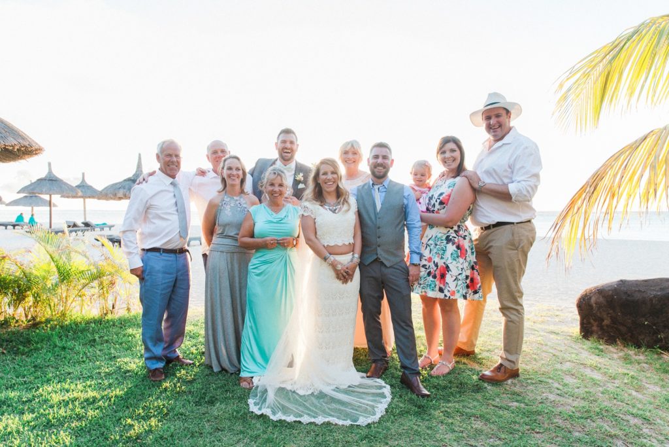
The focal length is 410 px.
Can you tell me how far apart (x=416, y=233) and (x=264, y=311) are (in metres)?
1.83

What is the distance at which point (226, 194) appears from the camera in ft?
15.3

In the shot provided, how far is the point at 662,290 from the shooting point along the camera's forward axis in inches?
212

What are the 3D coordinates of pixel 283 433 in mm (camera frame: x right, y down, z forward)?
(-422, 1727, 3367)

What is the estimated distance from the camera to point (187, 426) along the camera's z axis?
3459 mm

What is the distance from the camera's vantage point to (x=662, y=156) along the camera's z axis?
3.88m

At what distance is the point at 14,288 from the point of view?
6.13 meters

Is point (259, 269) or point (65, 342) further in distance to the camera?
point (65, 342)

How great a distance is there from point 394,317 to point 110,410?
9.26 feet

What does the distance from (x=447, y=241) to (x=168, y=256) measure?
3130 mm

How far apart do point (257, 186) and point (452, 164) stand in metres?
2.45

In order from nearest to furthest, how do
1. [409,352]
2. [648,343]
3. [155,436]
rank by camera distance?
[155,436] < [409,352] < [648,343]

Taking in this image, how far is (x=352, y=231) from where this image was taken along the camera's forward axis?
427 centimetres

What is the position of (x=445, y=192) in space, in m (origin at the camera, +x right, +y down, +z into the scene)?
(1.22, -0.34, 4.52)

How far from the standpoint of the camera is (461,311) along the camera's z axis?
8109 mm

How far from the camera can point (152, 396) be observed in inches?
157

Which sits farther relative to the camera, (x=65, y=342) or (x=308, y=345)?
(x=65, y=342)

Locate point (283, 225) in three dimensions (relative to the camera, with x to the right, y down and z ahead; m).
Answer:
(-0.55, 0.02, 4.41)

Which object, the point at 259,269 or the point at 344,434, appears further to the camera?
the point at 259,269

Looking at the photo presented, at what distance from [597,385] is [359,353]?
8.65 ft

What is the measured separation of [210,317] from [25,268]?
3704mm

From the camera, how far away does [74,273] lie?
640cm

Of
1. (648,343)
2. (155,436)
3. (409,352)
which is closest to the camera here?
(155,436)
